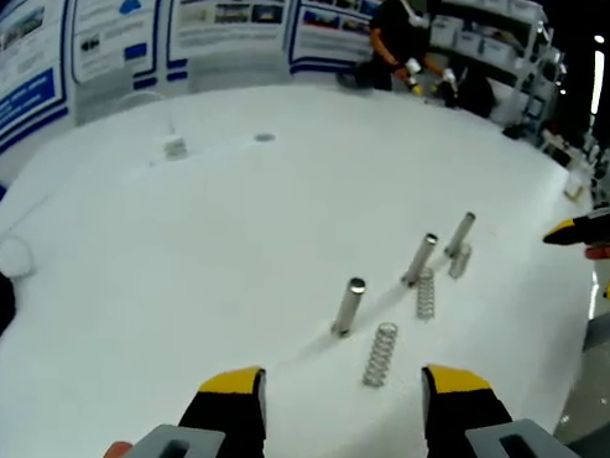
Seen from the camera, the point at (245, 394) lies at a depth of eight centimetres.
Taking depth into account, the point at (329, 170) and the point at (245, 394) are thirty-five centimetres apart.
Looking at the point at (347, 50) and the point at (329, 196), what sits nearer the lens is the point at (329, 196).
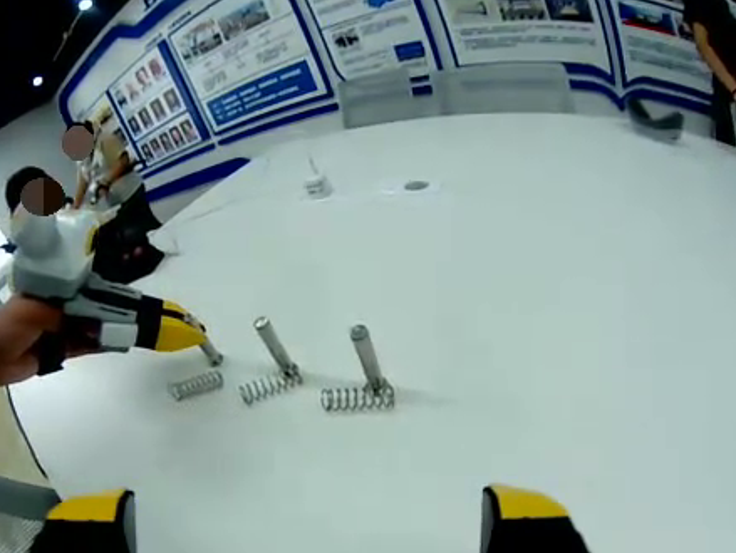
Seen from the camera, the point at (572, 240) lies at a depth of thirty-four centimetres.
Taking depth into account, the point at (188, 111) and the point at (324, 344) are three hundred fourteen centimetres apart.
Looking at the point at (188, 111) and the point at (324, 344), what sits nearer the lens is the point at (324, 344).
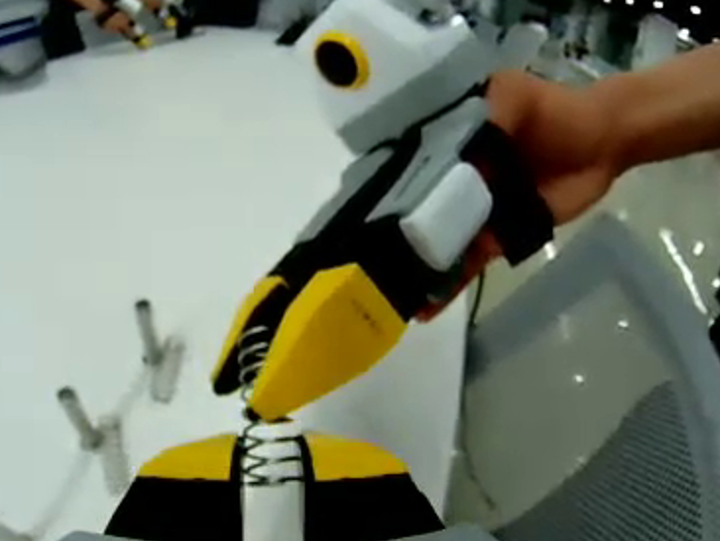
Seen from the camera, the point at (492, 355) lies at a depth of thirty-five centimetres.
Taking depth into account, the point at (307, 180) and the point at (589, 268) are thirty-six centimetres apart.
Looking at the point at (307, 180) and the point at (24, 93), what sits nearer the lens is the point at (307, 180).
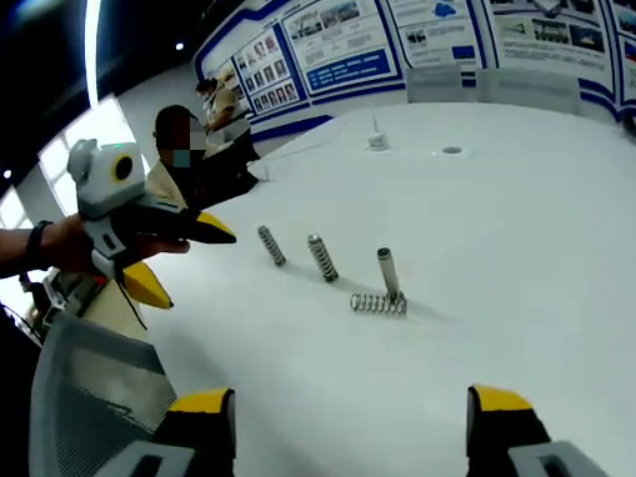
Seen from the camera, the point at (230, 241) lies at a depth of twenty-six centimetres.
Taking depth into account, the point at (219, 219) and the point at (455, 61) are two hundred eight centimetres apart.
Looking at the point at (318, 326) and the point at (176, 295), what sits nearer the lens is the point at (318, 326).
